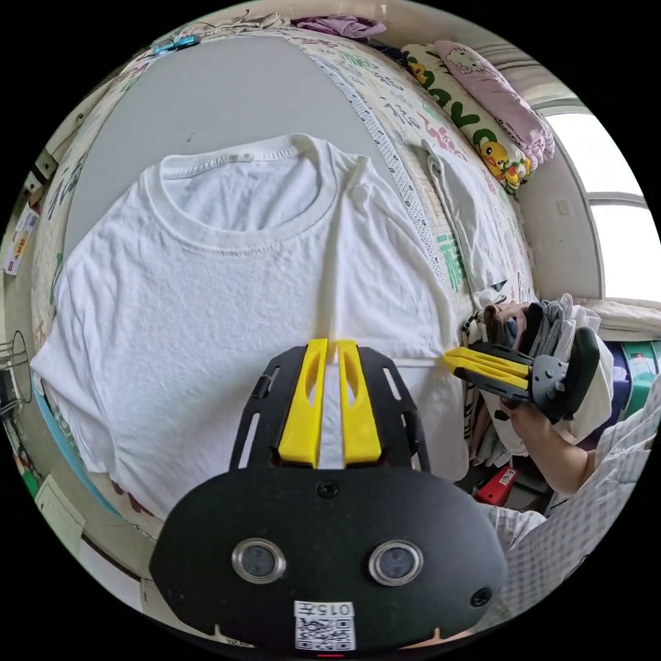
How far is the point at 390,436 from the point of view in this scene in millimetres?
65

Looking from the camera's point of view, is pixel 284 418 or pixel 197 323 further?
pixel 197 323

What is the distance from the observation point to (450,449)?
0.28 meters

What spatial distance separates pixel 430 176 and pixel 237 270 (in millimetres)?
376

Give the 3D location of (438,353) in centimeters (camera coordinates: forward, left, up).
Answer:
(23.7, -14.1, -2.2)

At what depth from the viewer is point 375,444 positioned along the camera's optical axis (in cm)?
6.3

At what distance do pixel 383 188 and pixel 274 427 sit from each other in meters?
0.27

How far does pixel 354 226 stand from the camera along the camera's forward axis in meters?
0.18

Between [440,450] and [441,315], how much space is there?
228 millimetres

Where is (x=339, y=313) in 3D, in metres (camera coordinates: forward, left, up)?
(0.180, -0.006, 0.022)

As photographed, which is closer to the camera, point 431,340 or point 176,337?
point 176,337

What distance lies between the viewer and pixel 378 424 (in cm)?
7.0

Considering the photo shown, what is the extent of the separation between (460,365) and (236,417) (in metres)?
0.25

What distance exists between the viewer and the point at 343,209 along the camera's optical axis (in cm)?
17.4

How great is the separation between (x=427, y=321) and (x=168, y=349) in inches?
10.94

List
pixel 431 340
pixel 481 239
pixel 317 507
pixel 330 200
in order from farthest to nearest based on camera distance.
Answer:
pixel 481 239 > pixel 431 340 > pixel 330 200 > pixel 317 507

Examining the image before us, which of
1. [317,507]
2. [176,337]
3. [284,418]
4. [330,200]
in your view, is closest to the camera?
[317,507]

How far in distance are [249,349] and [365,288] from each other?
0.12 m

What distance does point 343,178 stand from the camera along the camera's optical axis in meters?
0.17

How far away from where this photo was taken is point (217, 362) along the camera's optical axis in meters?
0.14

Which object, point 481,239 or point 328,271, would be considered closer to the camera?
point 328,271

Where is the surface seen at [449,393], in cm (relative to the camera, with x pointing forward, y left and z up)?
(25.9, -17.9, -8.6)

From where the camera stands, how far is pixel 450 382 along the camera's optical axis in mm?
257
